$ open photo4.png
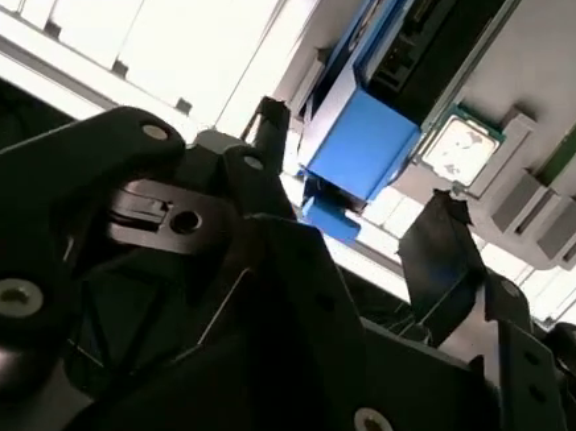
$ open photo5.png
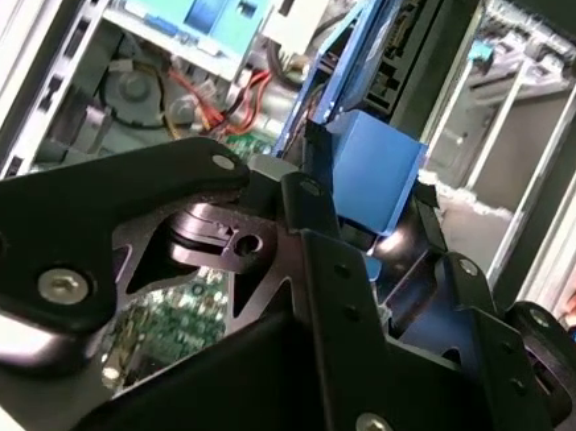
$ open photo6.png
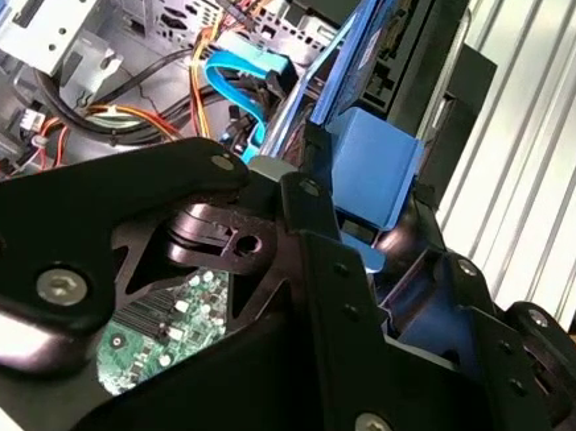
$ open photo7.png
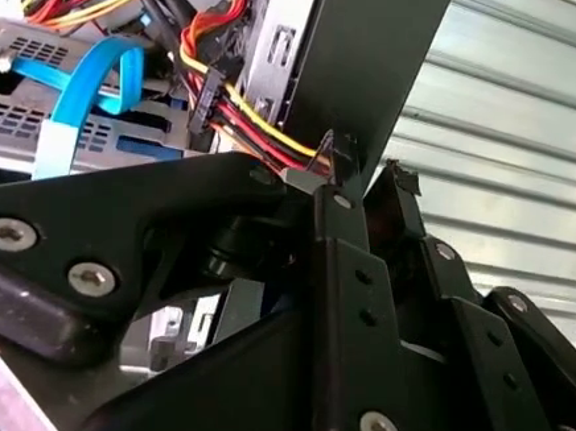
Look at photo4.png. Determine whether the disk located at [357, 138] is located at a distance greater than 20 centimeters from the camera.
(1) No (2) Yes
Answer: (1) No
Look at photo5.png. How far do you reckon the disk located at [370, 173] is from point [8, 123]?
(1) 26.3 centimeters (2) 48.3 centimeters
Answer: (1) 26.3 centimeters
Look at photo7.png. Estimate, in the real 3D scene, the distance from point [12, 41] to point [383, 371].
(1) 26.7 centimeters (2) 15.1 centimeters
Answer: (1) 26.7 centimeters
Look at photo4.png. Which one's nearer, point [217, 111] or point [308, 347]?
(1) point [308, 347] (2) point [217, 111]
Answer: (1) point [308, 347]
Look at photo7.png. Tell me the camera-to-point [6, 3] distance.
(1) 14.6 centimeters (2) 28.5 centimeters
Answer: (2) 28.5 centimeters
